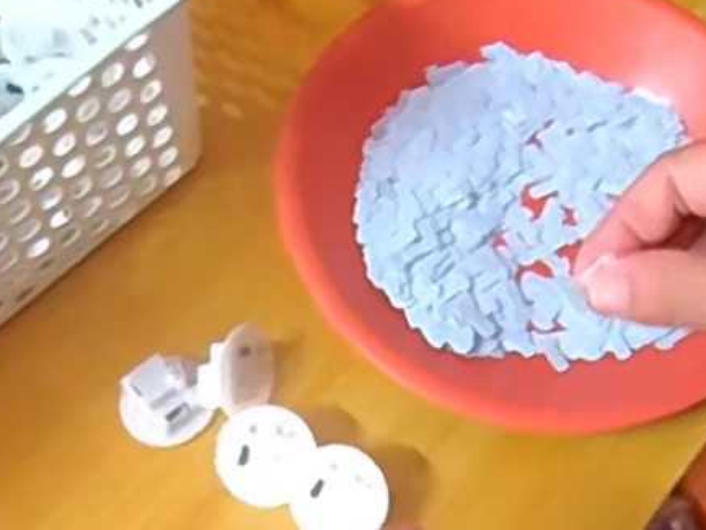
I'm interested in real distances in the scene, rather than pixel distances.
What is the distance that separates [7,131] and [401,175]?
15.7 centimetres

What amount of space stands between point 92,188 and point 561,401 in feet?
0.587

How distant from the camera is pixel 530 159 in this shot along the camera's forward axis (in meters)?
0.426

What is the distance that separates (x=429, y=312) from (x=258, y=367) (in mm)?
64

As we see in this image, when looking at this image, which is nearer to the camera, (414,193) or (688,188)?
(688,188)

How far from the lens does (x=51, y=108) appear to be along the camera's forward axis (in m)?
0.319

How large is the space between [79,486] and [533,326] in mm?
170

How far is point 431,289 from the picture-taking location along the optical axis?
392 mm

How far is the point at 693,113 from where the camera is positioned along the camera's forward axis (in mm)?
430

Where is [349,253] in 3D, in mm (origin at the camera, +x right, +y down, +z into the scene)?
(-1, -4, 397)

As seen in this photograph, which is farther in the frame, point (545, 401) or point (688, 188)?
point (545, 401)

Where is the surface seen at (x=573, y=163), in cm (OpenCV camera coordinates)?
(8.8, -4.0, 42.5)

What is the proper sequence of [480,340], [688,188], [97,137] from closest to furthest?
1. [688,188]
2. [97,137]
3. [480,340]

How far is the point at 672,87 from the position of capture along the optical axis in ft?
1.417

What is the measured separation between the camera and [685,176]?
306mm

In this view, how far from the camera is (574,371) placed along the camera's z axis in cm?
38.6

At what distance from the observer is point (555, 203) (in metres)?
0.418

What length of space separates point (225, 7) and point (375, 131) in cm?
9.2

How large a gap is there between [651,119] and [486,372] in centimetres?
13.3

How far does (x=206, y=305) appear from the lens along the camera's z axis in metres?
0.399

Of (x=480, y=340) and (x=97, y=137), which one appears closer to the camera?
(x=97, y=137)

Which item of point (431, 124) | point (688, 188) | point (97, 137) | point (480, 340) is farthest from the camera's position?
point (431, 124)

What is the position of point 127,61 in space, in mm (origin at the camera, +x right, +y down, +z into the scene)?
(-68, -62, 329)
